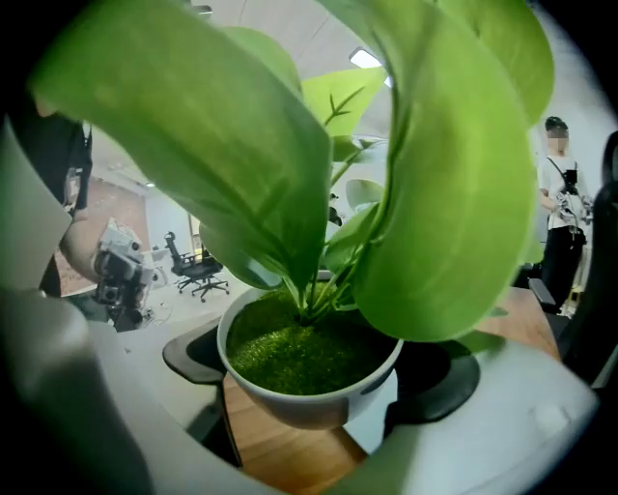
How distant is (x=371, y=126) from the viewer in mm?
2272

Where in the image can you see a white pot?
[310, 400]
